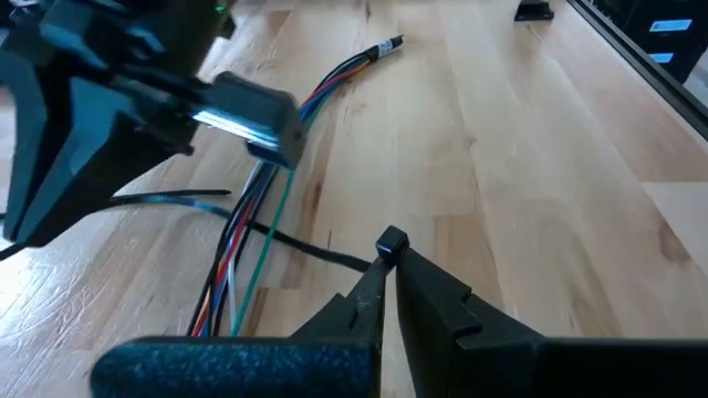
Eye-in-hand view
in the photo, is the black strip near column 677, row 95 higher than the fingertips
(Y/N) Y
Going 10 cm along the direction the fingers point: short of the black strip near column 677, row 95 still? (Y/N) Y
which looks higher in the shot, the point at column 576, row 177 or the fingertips the point at column 576, row 177
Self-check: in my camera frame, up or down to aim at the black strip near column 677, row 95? up
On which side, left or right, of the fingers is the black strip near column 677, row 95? right
